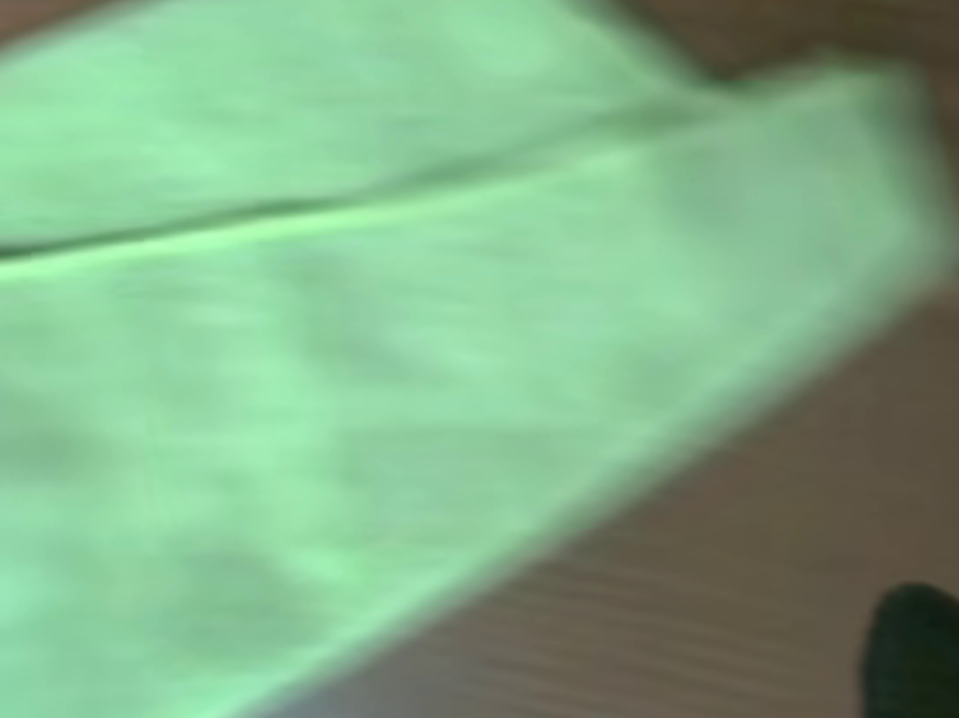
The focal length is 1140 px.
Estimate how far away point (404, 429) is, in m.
0.293
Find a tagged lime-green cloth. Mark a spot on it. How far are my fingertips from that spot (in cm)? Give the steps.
Where the fingertips would meet: at (354, 675), depth ≈ 9.5 cm
Tagged lime-green cloth: at (253, 302), depth ≈ 29.4 cm
Forward = object depth - fingertip depth = 29.4 - 9.5 = 19.9 cm
Right of the fingertips ≈ -2.7 cm
Down from the fingertips ≈ -2.3 cm
Distance = sqrt(forward^2 + right^2 + down^2) = sqrt(19.9^2 + (-2.7)^2 + (-2.3)^2) = 20.2 cm
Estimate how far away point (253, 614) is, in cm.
29.2
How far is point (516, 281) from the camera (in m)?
0.293
